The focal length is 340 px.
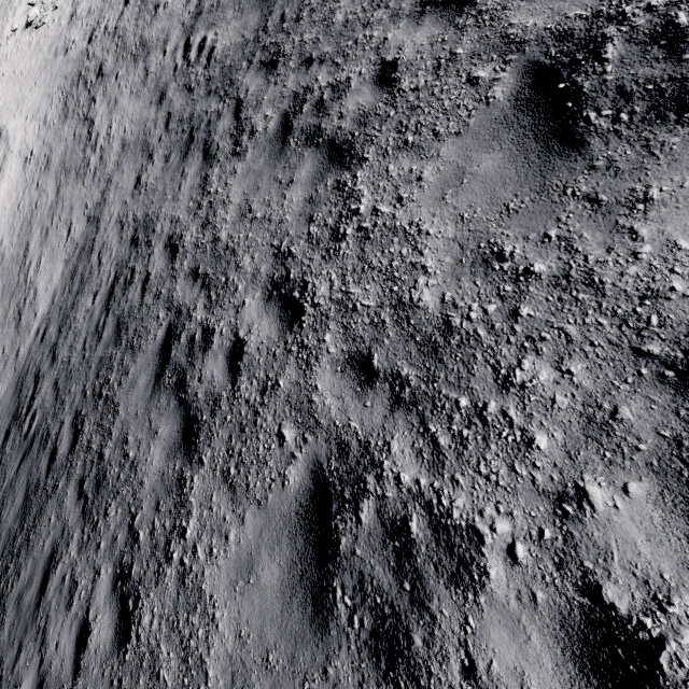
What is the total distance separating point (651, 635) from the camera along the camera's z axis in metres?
1.62

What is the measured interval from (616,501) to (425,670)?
153cm

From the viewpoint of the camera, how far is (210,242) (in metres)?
5.93

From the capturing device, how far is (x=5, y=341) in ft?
41.8

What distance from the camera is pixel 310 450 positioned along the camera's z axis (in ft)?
10.5

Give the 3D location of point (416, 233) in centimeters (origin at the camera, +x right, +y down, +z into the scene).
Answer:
(69, -107, 330)

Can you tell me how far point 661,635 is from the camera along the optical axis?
5.27 feet

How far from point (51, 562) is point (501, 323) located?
7664mm

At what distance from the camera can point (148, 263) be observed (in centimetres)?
741

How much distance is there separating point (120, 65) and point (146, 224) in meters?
10.4

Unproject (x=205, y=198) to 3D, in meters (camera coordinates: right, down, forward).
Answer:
(-2.71, -2.83, 6.69)

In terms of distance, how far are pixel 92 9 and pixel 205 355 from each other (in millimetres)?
24768

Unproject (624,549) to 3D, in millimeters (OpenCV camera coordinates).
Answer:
(1443, 1055, 1772)

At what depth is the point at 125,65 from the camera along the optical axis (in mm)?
13234

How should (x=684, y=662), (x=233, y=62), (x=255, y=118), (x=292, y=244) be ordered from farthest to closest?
(x=233, y=62), (x=255, y=118), (x=292, y=244), (x=684, y=662)

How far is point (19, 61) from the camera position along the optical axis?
2142cm

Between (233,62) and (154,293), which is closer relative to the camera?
(154,293)

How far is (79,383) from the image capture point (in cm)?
764

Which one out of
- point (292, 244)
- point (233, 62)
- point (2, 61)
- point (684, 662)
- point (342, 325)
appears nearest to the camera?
point (684, 662)

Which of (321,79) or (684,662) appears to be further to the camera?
(321,79)

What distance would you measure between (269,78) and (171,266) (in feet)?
13.4

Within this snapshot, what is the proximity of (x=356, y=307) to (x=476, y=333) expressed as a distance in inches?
48.5

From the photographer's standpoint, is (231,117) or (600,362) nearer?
(600,362)
